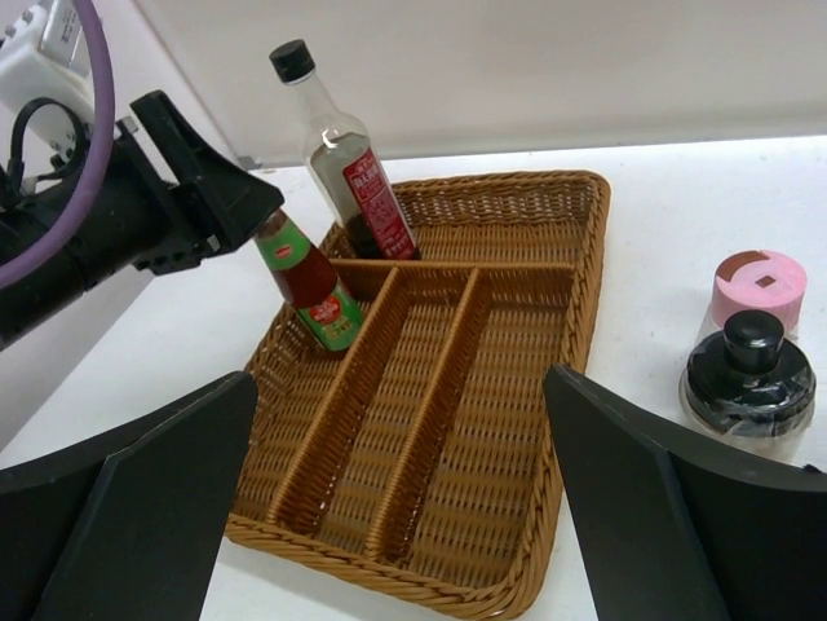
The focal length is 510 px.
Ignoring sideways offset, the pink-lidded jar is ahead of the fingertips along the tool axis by 12 centimetres.
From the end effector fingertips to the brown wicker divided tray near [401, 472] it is 22 centimetres.
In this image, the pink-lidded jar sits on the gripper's right.
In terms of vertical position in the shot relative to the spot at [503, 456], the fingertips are further up.
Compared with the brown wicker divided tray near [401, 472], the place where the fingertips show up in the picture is higher.
